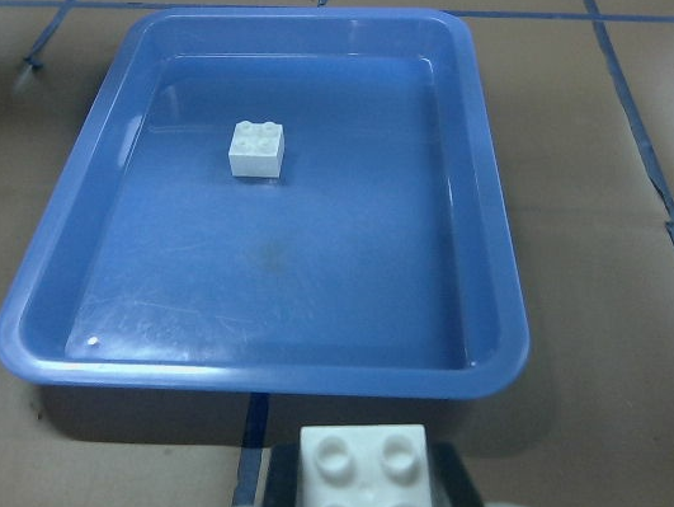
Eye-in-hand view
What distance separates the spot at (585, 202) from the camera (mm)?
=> It's 386 mm away.
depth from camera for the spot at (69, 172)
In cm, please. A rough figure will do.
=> 36 cm from the camera.
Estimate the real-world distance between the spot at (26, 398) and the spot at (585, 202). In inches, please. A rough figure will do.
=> Straight line: 14 in.
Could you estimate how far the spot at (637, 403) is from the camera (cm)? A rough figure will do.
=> Approximately 30 cm.
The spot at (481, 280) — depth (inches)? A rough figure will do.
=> That's 13 in.
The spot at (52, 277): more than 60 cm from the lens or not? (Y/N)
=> N
